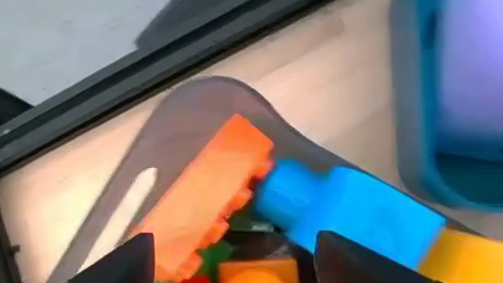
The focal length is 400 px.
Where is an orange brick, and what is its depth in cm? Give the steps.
Pixel: (211, 190)
Edge pixels: (177, 179), (228, 222)
Apparent size = √((228 - 177)² + (222 - 179)²) = 67 px
Actual size ≈ 2.4 cm
Depth = focal length × actual size / apparent size = 400 × 2.4 / 67 = 14.3 cm
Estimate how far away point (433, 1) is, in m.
0.127
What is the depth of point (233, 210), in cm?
14.2
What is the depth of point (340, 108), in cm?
19.6
